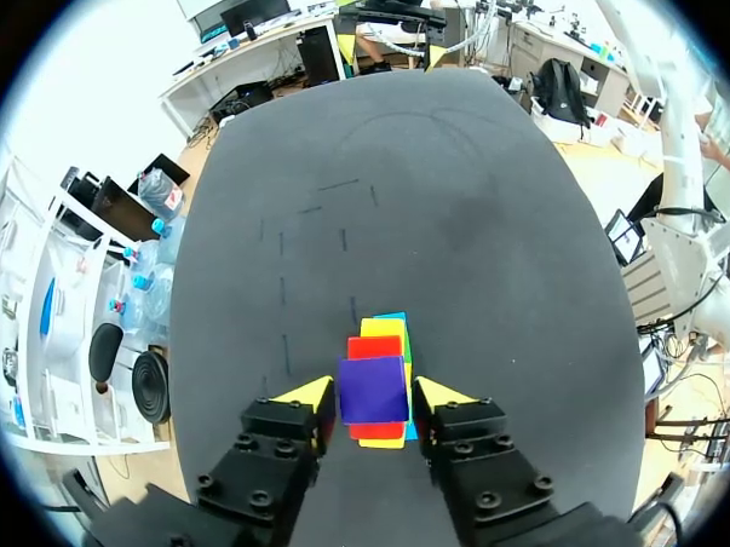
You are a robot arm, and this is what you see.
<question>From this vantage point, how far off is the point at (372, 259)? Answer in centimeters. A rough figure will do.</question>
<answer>~29 cm.</answer>
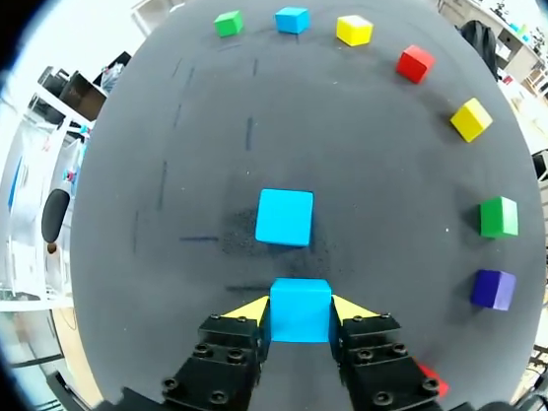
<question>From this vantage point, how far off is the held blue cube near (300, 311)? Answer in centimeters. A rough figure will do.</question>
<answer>~9 cm.</answer>
